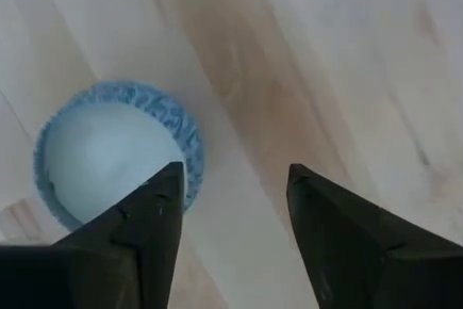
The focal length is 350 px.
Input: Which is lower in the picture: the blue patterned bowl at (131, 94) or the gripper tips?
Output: The gripper tips.
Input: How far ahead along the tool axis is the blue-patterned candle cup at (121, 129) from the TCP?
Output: 0.6 in.
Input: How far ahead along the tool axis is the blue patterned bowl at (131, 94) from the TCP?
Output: 0.8 in.
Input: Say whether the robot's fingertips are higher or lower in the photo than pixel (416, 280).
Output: Higher.
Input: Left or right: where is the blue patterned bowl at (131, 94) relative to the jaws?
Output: Left.
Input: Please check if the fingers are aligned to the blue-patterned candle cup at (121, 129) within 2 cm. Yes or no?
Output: No.
